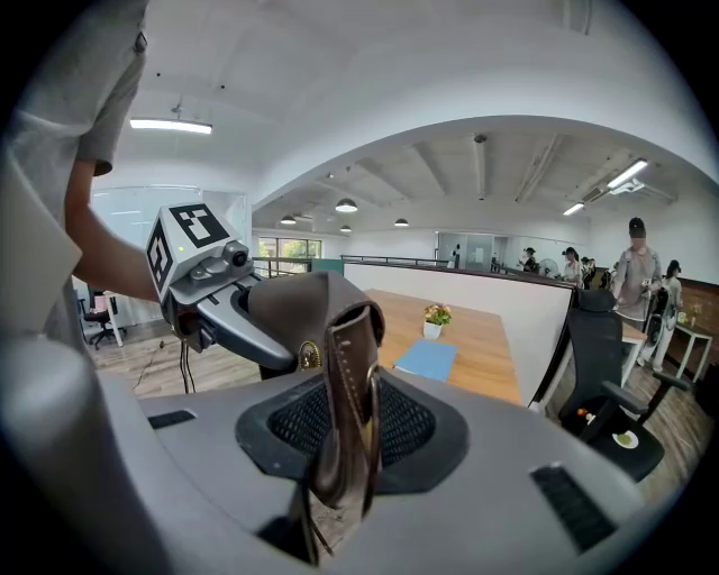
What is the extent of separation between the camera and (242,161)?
8.601 ft

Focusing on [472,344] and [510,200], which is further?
[510,200]

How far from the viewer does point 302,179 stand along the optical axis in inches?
85.41

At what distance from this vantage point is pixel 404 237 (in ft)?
20.568

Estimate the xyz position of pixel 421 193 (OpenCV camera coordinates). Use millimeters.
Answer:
(2136, -3190, 5382)

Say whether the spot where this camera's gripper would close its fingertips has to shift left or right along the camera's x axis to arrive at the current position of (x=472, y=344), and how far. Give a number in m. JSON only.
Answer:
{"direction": "right", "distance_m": 0.455}

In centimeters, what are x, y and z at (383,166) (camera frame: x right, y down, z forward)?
(60.1, -313.7, 398.5)

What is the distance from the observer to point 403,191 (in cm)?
530.4

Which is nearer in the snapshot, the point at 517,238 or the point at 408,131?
the point at 408,131

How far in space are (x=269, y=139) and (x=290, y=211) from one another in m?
2.958

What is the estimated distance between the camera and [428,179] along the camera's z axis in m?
4.505

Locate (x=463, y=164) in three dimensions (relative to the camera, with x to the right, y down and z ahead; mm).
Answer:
(2705, -3172, 3541)

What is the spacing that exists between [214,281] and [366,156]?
204.5 centimetres

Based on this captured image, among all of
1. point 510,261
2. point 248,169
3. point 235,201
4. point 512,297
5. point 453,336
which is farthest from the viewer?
point 510,261

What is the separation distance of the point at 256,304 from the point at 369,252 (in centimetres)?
670.2

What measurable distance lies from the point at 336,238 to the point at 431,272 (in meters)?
6.077

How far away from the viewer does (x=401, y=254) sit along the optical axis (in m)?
6.411

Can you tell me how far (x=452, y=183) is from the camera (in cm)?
466.3

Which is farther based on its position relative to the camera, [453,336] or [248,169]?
[248,169]

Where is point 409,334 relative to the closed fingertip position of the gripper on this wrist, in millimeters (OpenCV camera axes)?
(209, 156, 574)

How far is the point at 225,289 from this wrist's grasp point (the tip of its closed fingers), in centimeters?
14.6

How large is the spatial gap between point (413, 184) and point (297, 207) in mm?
4013

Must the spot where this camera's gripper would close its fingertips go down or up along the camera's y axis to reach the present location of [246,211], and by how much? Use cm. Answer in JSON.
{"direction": "up", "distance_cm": 160.1}

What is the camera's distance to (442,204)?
5.713 m

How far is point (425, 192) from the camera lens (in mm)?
5304

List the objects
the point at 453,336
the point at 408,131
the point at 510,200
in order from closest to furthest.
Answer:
the point at 453,336
the point at 408,131
the point at 510,200

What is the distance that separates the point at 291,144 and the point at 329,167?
3.595ft
